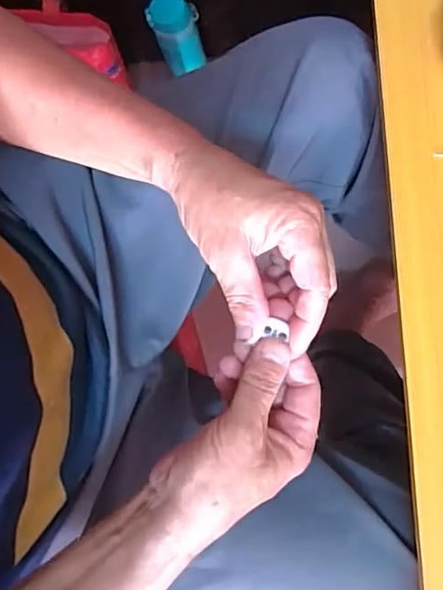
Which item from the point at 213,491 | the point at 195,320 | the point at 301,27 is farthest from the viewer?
the point at 195,320

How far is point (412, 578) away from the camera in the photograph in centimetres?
38.2

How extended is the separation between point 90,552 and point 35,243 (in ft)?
0.763

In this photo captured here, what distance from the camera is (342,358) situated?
0.656 metres

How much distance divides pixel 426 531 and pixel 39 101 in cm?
36.7

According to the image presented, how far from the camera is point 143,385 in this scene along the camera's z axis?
46.3 centimetres

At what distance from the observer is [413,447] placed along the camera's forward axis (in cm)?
35.7

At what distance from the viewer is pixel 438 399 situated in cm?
36.0

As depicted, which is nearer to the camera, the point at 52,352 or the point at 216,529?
the point at 216,529

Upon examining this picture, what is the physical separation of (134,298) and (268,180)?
0.203 meters

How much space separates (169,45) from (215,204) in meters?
0.549

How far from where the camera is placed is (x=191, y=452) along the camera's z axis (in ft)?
0.998

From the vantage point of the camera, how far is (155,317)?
1.550ft

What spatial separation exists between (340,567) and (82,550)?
19.2 cm

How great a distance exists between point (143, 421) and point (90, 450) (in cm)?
6.3

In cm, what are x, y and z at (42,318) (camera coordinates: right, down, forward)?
(-11.7, 1.4, 38.1)

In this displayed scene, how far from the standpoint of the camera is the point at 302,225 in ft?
0.974

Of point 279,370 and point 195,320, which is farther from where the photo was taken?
point 195,320

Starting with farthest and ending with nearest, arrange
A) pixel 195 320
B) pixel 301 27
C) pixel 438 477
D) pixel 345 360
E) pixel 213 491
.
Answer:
pixel 345 360
pixel 195 320
pixel 301 27
pixel 438 477
pixel 213 491

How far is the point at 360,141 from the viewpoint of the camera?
46.0cm

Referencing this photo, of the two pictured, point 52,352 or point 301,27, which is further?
point 301,27

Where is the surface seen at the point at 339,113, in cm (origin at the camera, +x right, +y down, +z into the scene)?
(10.5, -16.1, 43.9)

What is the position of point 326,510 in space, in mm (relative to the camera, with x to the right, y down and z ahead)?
(83, 164, 402)
